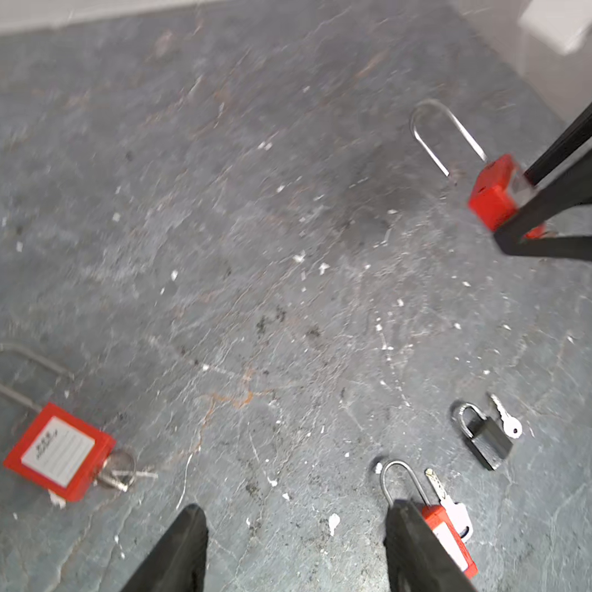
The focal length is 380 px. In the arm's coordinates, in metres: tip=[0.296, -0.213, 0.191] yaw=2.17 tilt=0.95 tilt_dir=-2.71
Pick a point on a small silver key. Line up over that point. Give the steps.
Small silver key: pixel (511, 425)
Where the gripper would land: (231, 525)
Error right in the picture ≈ 0.243 m
Error up in the picture ≈ 0.072 m
Picture right, in the arm's axes = (cos(yaw), sin(yaw)) = (cos(2.17), sin(2.17)) = (-0.564, 0.826)
Picture up, in the arm's axes = (-sin(yaw), cos(yaw)) = (-0.826, -0.564)
Move = error right × picture right + error up × picture up = 0.243 × (-0.564, 0.826) + 0.072 × (-0.826, -0.564) = (-0.197, 0.160) m
Target = tip + move = (0.296, -0.213) + (-0.197, 0.160) = (0.099, -0.053) m
Length of the move = √((-0.197)² + 0.160²) = 0.254 m
Lined up before moving (within 0.02 m)? 0.254 ≥ 0.02, so no
